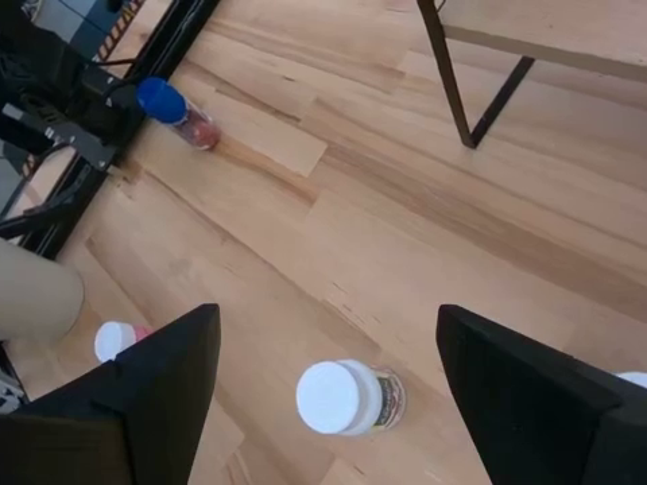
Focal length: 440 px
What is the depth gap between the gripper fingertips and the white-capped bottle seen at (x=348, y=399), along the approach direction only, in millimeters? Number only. 120
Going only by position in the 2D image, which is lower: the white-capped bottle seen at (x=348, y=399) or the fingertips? the white-capped bottle seen at (x=348, y=399)
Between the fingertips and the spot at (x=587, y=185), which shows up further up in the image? the spot at (x=587, y=185)
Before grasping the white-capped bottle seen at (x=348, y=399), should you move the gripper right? yep
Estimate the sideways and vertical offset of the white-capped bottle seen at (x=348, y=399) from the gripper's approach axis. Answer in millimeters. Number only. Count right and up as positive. 24, -125
